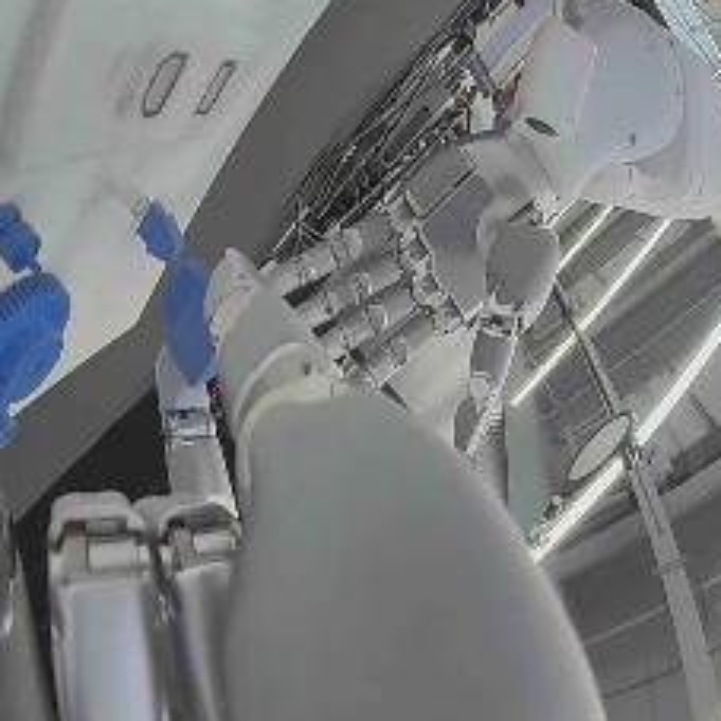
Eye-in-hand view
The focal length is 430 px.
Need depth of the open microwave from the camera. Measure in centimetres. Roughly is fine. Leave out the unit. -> Not found.
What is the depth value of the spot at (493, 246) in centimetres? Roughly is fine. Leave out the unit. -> 25
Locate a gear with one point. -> (14, 344)
